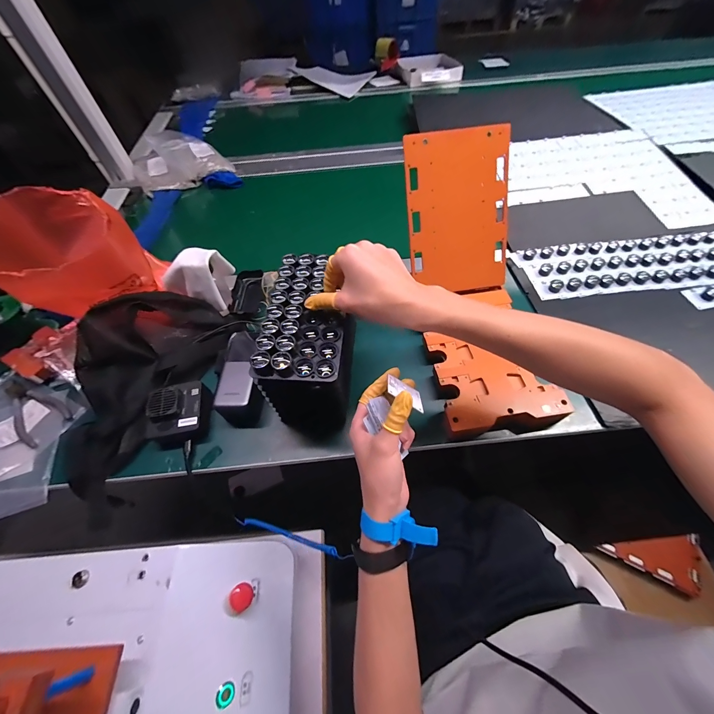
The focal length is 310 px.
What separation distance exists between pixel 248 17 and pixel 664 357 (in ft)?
7.742

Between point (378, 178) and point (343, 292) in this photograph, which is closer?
point (343, 292)

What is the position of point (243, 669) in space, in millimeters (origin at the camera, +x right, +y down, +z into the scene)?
(-138, 380, 372)

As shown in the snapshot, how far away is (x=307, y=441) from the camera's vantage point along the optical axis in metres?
0.468

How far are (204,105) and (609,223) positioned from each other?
130.1 centimetres

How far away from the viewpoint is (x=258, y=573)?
432 millimetres

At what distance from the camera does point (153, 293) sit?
1.601ft

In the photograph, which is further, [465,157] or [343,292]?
[465,157]

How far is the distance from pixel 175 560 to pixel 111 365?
0.905ft

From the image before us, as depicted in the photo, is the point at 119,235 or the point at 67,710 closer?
the point at 67,710

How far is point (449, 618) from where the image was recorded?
41.1cm

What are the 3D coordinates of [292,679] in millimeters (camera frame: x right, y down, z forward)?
(-86, 432, 411)

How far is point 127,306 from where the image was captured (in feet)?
1.518

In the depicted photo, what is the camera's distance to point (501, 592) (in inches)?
17.47

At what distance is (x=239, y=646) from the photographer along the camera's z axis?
38.0cm

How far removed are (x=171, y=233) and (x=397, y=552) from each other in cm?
109.5

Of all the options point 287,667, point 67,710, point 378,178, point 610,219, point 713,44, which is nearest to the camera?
point 67,710

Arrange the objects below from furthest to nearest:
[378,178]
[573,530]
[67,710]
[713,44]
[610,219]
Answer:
[713,44] > [378,178] > [573,530] > [610,219] > [67,710]

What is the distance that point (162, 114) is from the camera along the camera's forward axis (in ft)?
3.322

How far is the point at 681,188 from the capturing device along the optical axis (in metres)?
0.681

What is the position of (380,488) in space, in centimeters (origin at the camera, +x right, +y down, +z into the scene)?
(2.3, 12.9, 30.2)

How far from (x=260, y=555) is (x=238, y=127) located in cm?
138.0

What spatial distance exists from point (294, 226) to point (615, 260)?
35.18 inches
